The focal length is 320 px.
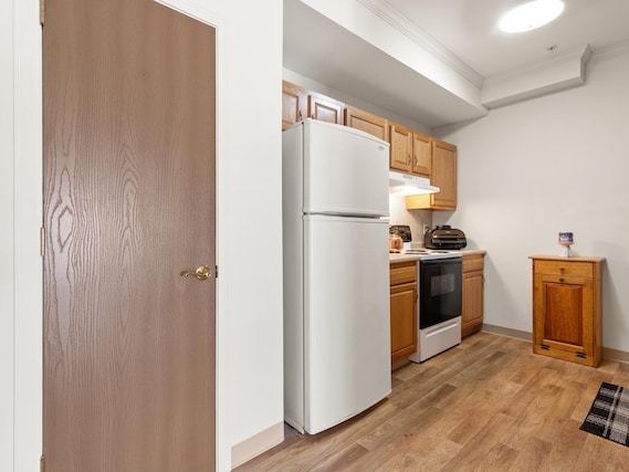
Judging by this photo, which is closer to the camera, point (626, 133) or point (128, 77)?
point (128, 77)

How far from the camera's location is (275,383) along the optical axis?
174 cm

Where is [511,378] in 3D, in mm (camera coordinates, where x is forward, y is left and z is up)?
(2563, -1517, -1104)

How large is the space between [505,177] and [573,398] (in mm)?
2232

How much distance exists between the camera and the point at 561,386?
96.3 inches

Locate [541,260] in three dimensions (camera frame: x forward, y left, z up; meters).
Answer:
(3.07, -2.09, -0.23)

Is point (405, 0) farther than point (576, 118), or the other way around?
point (576, 118)

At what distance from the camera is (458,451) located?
1697mm

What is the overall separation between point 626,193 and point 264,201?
10.6 feet

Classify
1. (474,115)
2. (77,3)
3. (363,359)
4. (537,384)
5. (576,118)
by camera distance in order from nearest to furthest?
(77,3)
(363,359)
(537,384)
(576,118)
(474,115)

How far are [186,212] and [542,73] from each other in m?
3.54

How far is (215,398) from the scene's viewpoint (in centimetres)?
150

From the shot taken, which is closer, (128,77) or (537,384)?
(128,77)

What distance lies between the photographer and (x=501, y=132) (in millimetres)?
3649

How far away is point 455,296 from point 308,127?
2.36 m

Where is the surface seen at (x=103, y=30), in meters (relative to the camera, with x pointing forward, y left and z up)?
(1.19, 0.79, 0.77)

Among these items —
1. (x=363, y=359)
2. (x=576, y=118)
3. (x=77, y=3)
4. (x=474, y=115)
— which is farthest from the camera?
(x=474, y=115)

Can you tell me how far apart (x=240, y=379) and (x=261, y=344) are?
0.63 feet

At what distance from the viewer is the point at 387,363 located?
221 centimetres

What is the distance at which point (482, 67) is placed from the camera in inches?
128

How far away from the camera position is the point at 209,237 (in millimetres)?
1475

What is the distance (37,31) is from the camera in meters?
1.06

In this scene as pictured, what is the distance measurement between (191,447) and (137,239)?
37.4 inches
